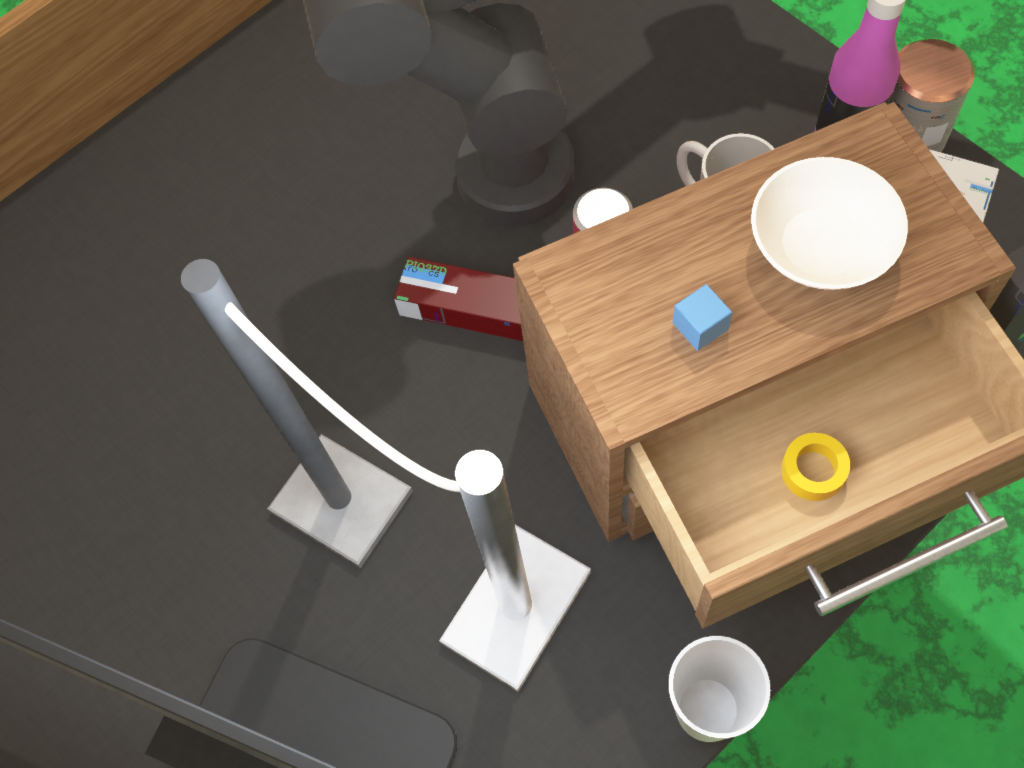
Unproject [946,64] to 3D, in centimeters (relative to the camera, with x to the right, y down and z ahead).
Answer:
(40.6, -29.9, 111.4)

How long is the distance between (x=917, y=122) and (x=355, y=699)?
29.20 inches

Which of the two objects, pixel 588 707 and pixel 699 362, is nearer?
pixel 699 362

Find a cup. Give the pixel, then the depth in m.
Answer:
(718,688), 1.000 m

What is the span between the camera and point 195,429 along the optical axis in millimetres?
1136

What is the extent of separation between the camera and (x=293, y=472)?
1.10 metres

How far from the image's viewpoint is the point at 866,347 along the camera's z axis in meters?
0.99

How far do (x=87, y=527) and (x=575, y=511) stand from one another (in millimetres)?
451

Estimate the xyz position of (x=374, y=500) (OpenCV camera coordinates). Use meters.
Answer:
(-0.124, 0.105, 1.078)

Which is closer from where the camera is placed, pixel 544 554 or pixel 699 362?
pixel 699 362

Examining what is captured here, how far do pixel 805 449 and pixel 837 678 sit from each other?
78.8 centimetres

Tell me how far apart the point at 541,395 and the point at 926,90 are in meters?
0.46

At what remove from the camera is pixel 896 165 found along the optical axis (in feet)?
3.06

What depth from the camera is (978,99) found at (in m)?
1.99

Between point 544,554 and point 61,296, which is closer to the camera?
point 544,554

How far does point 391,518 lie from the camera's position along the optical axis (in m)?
1.08

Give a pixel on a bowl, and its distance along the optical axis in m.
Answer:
(829,223), 0.912 m

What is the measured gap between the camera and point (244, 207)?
4.053 ft

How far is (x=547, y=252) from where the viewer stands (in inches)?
36.38
